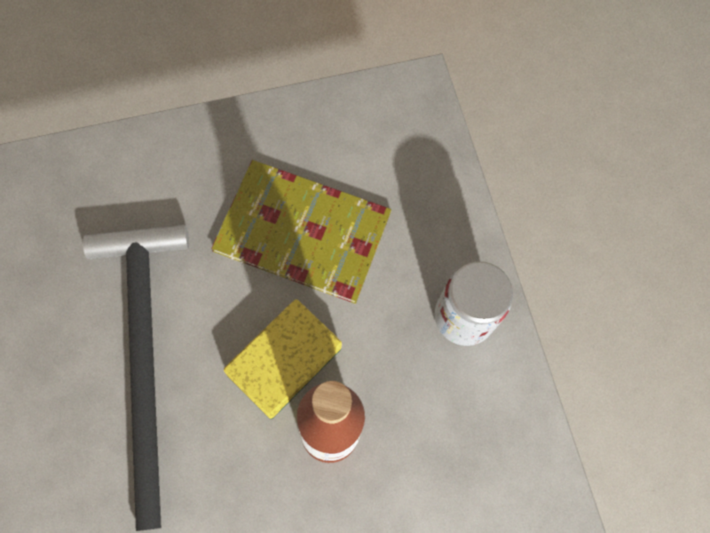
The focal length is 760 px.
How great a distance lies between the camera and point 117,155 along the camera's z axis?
35.16 inches

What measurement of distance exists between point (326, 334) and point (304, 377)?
51 millimetres

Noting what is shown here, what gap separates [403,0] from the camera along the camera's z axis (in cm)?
210.3

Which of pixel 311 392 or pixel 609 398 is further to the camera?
pixel 609 398

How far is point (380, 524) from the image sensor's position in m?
0.78

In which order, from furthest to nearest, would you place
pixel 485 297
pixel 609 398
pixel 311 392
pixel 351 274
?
pixel 609 398 > pixel 351 274 > pixel 485 297 > pixel 311 392

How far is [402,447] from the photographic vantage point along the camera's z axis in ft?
2.63

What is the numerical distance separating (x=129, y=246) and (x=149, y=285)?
1.92 inches

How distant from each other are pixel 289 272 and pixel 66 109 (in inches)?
53.50

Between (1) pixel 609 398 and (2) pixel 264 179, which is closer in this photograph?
(2) pixel 264 179

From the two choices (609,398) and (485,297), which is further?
(609,398)

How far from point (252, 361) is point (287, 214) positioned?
0.581 ft

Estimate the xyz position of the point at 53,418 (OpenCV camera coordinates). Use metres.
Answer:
(-0.314, 0.158, 0.796)

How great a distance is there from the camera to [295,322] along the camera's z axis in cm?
80.8

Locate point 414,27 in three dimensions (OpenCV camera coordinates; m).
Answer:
(0.160, -0.647, 2.076)

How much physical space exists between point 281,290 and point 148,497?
0.832 feet

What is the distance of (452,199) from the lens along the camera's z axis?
0.89 m

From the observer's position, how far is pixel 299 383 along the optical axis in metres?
0.79

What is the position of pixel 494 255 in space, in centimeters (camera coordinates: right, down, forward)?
(16.0, -1.3, 87.2)

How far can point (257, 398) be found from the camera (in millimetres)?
781

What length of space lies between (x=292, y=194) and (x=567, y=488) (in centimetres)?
43.5

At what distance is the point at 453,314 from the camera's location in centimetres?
76.4

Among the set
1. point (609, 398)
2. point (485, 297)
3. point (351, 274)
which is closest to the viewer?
point (485, 297)
